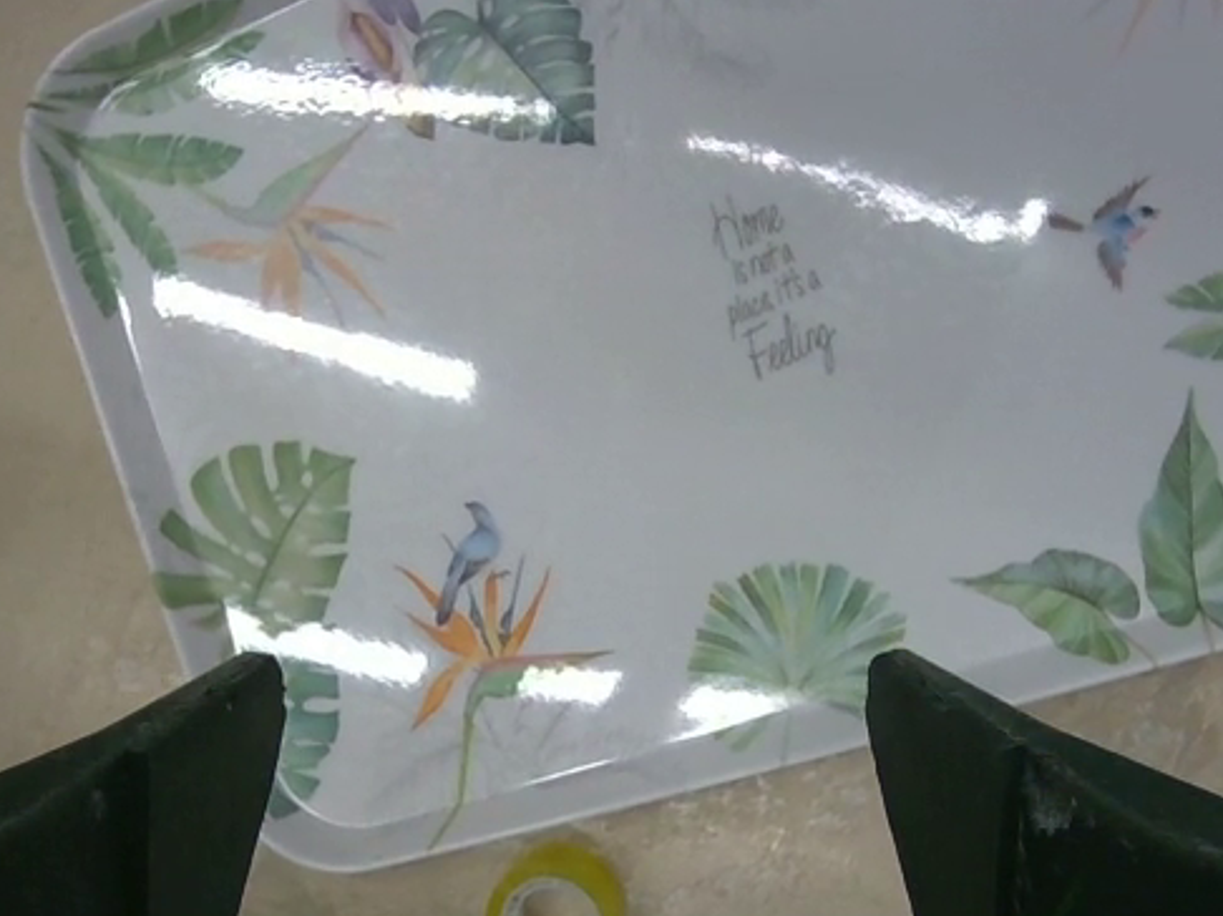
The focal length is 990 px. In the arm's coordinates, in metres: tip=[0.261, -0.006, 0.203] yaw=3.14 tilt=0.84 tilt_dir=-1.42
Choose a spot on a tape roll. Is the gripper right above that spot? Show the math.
Tape roll: pixel (567, 871)
Where the gripper would land: (675, 572)
Error right in the image ≈ -0.038 m
Error up in the image ≈ -0.103 m
Image right, in the arm's axes = (cos(yaw), sin(yaw)) = (cos(3.14), sin(3.14)) = (-1.000, 0.002)
Image up, in the arm's axes = (-sin(yaw), cos(yaw)) = (-0.002, -1.000)
Move = error right * image right + error up * image up = -0.038 * (-1.000, 0.002) + (-0.103) * (-0.002, -1.000) = (0.038, 0.103) m
Goal = tip + move = (0.261, -0.006) + (0.038, 0.103) = (0.299, 0.097) m
Distance to move = sqrt(0.038^2 + 0.103^2) = 0.110 m
Lined up (within 0.02 m)? 0.110 >= 0.02, so no
